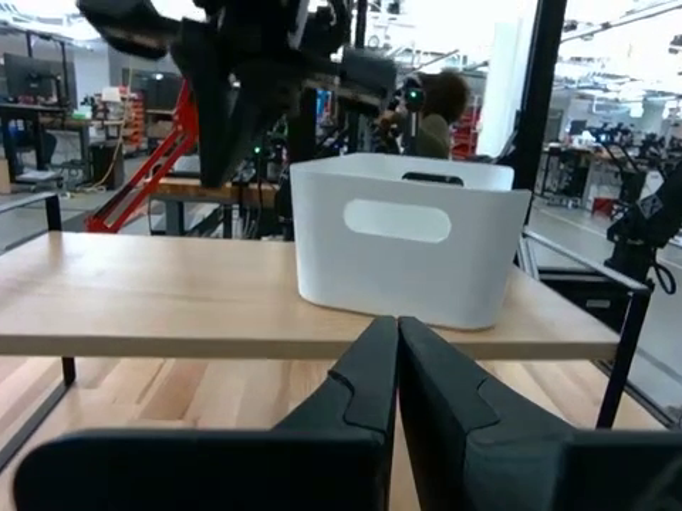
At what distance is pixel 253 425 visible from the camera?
38.8cm

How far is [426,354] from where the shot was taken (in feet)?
0.27

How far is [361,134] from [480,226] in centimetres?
45.7

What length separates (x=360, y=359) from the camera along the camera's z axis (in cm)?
7.9

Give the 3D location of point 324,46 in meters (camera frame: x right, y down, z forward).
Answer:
(-0.010, -0.128, 0.281)

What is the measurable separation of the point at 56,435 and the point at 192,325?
0.662 feet

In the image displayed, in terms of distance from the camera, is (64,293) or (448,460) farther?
(64,293)

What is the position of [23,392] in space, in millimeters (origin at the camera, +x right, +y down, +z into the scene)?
(-283, 122, 418)

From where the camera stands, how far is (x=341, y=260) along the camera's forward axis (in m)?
0.27

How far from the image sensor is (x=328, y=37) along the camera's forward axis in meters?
0.28

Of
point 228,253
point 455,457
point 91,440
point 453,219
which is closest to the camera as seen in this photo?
point 91,440

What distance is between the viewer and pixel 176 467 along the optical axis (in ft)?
0.11

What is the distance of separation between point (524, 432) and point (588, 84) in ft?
15.18

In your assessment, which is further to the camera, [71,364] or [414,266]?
[71,364]

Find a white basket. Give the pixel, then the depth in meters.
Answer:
[404, 234], 0.251 meters

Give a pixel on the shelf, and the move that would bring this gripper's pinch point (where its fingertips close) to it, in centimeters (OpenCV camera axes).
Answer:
[118,300], offset (-15.2, 0.8, 17.9)

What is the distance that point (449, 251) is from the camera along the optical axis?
0.782 feet

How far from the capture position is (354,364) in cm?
7.7

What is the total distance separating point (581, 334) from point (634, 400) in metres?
0.26
